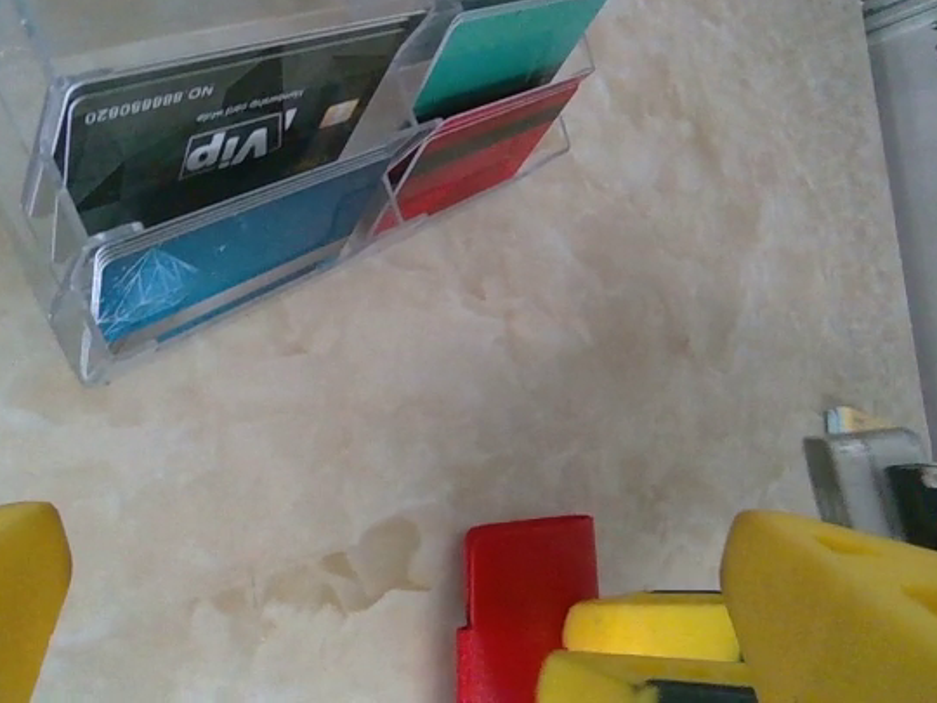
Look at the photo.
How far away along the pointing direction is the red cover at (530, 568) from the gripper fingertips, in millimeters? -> About 111 mm along the axis.
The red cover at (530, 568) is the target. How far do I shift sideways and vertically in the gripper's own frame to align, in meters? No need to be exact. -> In the end effector's frame, pointing the fingers straight at the red cover at (530, 568) calls for a shift of 0.05 m right and 0.13 m down.
